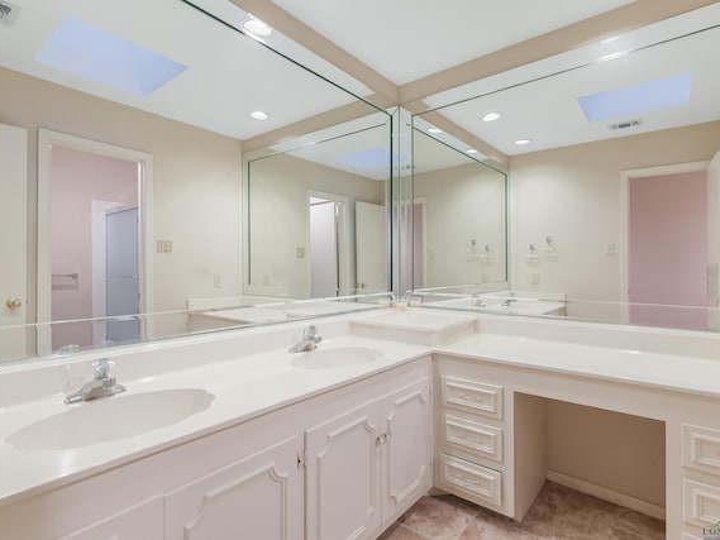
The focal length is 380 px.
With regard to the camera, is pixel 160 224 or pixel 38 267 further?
pixel 160 224

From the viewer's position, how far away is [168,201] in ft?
4.70

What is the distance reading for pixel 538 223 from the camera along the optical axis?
2.08 meters

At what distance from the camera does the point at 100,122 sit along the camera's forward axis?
1.22m

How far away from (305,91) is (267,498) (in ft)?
6.25

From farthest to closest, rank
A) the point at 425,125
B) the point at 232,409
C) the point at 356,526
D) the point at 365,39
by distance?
the point at 425,125 → the point at 365,39 → the point at 356,526 → the point at 232,409

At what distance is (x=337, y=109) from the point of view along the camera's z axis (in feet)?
7.44

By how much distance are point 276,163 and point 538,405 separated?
176 centimetres

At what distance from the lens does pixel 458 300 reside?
239 cm

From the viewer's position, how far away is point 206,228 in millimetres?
1559

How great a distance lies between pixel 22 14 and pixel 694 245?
2.51 metres

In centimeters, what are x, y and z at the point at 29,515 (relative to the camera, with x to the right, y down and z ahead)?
(-59, 43, 66)

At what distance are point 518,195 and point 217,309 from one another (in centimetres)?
171

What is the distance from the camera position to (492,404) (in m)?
1.60

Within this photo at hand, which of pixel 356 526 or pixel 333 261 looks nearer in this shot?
pixel 356 526

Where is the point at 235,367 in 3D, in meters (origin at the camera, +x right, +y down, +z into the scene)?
(-0.47, 0.37, 1.44)

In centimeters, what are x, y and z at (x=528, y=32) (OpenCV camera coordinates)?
(86, -122, 195)

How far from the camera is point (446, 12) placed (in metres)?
1.80

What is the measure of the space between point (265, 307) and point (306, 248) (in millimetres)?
518

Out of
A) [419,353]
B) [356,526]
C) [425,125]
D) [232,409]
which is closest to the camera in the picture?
[232,409]

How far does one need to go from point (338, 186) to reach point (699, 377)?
1.89 meters

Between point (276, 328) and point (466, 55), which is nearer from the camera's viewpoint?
point (276, 328)

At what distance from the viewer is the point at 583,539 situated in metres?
1.59
